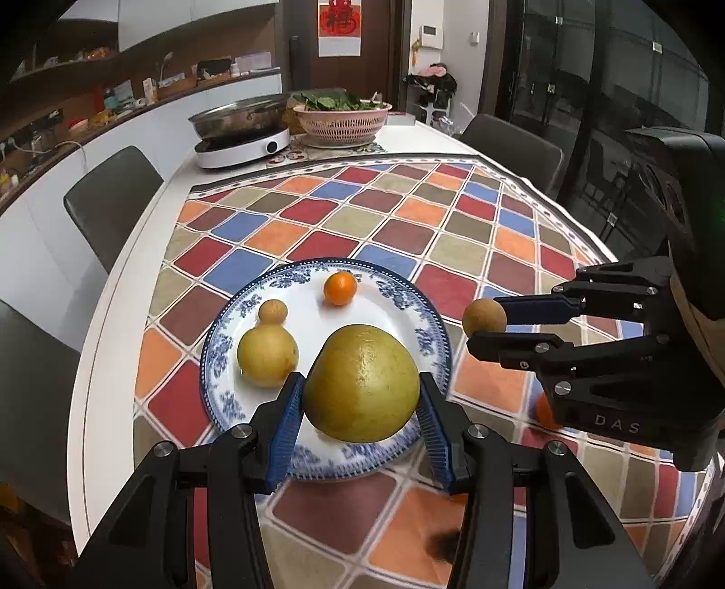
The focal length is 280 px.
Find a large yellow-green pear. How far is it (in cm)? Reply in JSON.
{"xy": [361, 383], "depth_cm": 8.6}
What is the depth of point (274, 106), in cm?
45.9
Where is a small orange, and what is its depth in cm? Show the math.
Location: (340, 288)
Edge pixels: (337, 307), (342, 271)
Size in pixels = √((342 - 337)² + (307 - 271)²) = 36 px
Physical size ≈ 3.4 cm
Distance from the camera = focal length · physical size / size in pixels = 280 · 3.4 / 36 = 26.4 cm
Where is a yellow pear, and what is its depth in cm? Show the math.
Location: (268, 356)
Edge pixels: (267, 323), (267, 387)
Size in pixels = 387 - 323 = 64 px
Physical size ≈ 4.7 cm
Distance from the camera = focal length · physical size / size in pixels = 280 · 4.7 / 64 = 20.6 cm
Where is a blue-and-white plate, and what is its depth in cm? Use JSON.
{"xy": [431, 335], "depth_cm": 23.7}
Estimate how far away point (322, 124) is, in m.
0.525
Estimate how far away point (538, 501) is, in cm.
4.9
